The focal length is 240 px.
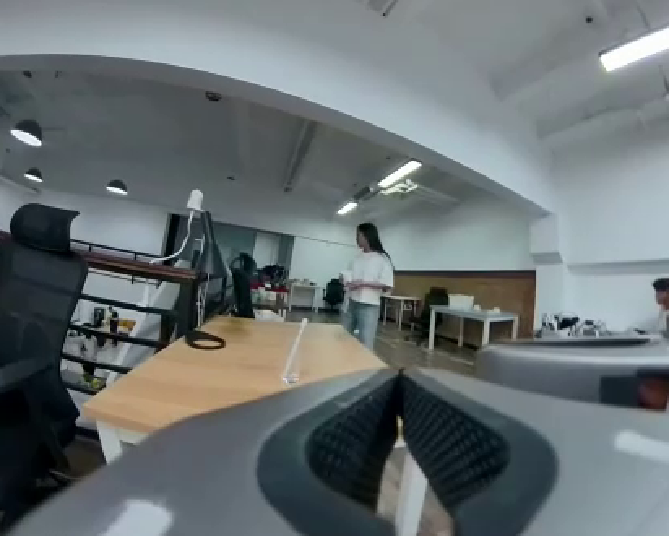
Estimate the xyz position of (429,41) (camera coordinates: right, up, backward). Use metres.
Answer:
(0.816, 2.229, -1.689)

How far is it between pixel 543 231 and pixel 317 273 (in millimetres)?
4738

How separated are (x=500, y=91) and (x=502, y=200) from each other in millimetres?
1864

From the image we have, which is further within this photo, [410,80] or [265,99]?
[410,80]

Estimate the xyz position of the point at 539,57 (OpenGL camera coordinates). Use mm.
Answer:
(1912, 2094, -1338)

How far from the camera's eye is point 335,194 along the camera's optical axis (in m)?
5.96

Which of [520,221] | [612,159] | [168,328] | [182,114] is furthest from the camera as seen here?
[182,114]

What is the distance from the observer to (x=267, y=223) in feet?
18.59

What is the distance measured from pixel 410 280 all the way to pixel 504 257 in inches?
95.52

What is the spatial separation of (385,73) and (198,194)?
1615 mm

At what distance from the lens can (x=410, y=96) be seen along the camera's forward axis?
1.62 metres

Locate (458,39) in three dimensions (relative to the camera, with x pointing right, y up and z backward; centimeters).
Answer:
(108.9, 223.2, -157.8)

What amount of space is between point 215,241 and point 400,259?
5172 millimetres

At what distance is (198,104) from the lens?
325.6 cm

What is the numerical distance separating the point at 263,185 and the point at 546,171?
5.58m

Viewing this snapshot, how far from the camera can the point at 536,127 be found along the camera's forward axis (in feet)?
7.14

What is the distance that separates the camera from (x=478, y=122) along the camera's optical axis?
1853 millimetres

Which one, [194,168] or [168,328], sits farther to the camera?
[194,168]

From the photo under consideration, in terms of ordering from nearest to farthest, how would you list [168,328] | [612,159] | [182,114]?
[168,328] < [612,159] < [182,114]

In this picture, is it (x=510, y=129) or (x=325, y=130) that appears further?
(x=325, y=130)

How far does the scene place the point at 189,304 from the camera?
127.9 cm

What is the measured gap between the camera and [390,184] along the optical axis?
3973 mm

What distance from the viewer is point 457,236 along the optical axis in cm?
412.3
